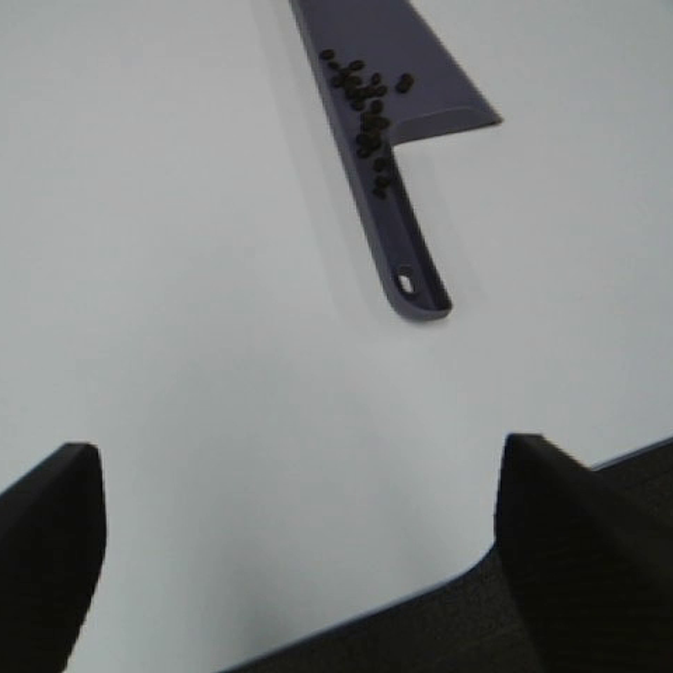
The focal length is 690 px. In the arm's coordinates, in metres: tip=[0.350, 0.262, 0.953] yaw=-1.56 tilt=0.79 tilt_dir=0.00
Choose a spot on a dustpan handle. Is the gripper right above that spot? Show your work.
Dustpan handle: pixel (412, 258)
Going straight down, the gripper lands at: (282, 573)
Offset right in the image ≈ 0.073 m
Offset up in the image ≈ 0.170 m
Image right, in the arm's axes = (cos(yaw), sin(yaw)) = (cos(-1.56), sin(-1.56)) = (0.011, -1.000)
Image up, in the arm's axes = (-sin(yaw), cos(yaw)) = (1.000, 0.011)
Move = offset right * image right + offset up * image up = 0.073 * (0.011, -1.000) + 0.170 * (1.000, 0.011) = (0.171, -0.071) m
Target = tip + move = (0.350, 0.262) + (0.171, -0.071) = (0.521, 0.191) m
Length of the move = sqrt(0.171^2 + (-0.071)^2) = 0.185 m
Lined up (within 0.02 m)? 0.185 >= 0.02, so no
